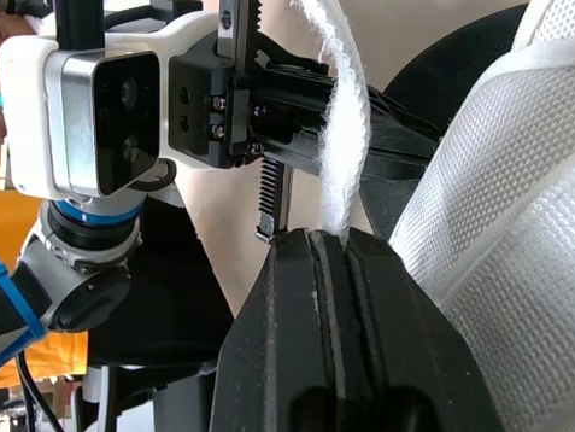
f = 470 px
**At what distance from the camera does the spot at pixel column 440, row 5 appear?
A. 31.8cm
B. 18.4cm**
B. 18.4cm

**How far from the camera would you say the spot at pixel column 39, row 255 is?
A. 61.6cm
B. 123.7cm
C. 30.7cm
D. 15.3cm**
C. 30.7cm

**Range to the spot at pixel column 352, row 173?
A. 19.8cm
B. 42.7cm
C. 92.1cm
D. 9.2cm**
D. 9.2cm

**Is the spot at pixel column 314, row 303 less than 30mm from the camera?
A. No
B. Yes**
A. No

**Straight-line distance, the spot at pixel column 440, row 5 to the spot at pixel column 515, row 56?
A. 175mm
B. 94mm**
B. 94mm

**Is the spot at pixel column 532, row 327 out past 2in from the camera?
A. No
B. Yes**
B. Yes

